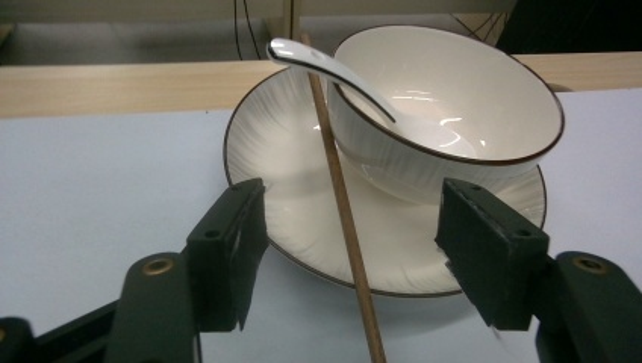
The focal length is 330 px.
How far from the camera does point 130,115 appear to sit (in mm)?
227

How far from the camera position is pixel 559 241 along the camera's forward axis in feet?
0.643

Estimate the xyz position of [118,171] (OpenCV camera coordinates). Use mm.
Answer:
(-121, -6, 196)

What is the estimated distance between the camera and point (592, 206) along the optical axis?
217 millimetres

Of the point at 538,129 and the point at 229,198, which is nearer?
the point at 229,198

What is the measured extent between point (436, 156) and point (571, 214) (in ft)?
0.479

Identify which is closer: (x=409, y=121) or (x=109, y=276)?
(x=109, y=276)

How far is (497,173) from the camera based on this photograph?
0.433 feet

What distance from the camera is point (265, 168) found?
0.194 meters

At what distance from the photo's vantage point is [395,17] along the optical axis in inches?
54.59

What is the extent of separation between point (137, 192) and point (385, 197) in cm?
14.4

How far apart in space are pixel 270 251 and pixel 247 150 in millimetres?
60

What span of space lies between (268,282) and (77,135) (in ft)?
0.527

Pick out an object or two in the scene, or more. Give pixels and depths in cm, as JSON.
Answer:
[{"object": "wooden chopstick", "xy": [344, 210], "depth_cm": 15.0}, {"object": "plate", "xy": [280, 152], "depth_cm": 20.7}, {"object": "spoon", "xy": [333, 71], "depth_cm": 14.4}, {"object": "bowl", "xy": [470, 97], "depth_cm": 19.1}]

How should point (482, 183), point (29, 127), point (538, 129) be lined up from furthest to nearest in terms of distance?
point (29, 127), point (538, 129), point (482, 183)

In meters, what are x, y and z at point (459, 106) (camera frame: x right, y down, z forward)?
(0.082, -0.044, 0.194)

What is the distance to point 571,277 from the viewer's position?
6.2 centimetres

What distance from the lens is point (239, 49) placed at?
1309 millimetres
